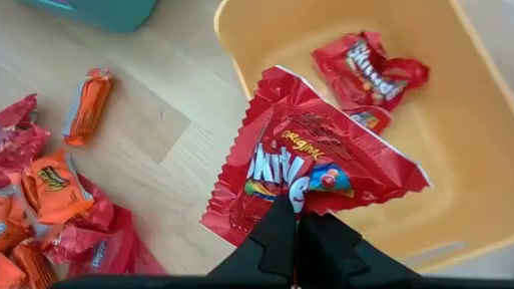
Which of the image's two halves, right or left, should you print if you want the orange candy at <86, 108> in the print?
Left.
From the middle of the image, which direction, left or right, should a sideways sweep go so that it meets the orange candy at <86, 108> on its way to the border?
Left.
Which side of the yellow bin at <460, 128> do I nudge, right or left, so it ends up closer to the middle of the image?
Right.
